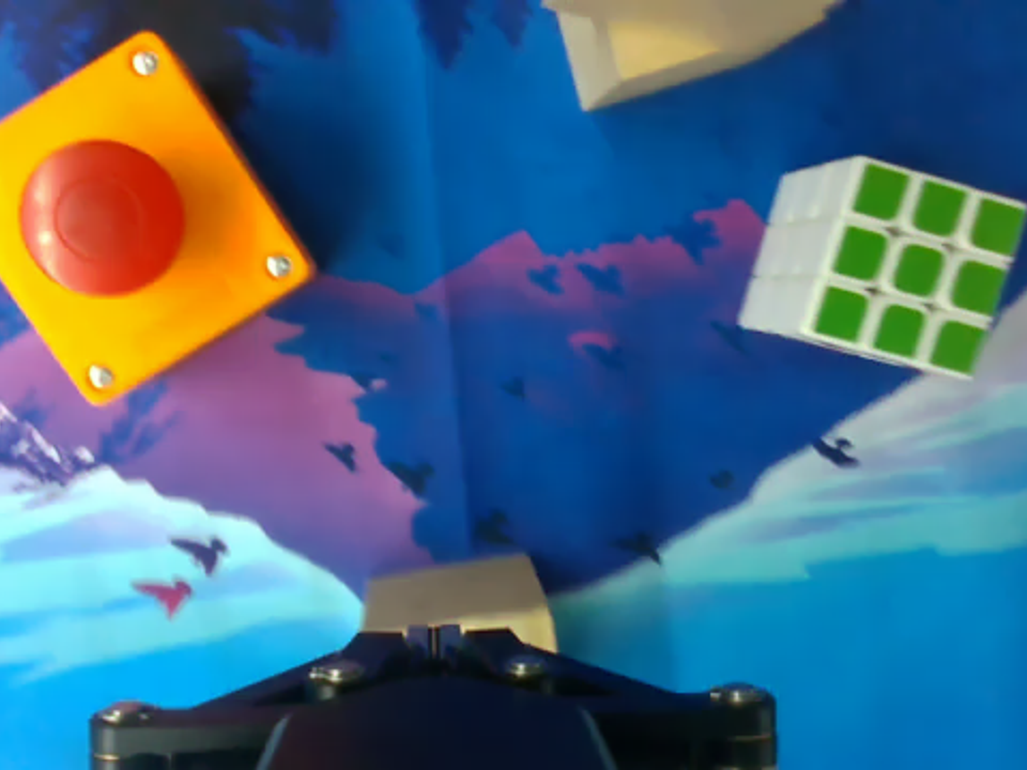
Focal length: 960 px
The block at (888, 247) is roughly 0.07 m across.
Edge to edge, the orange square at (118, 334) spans 0.07 m.
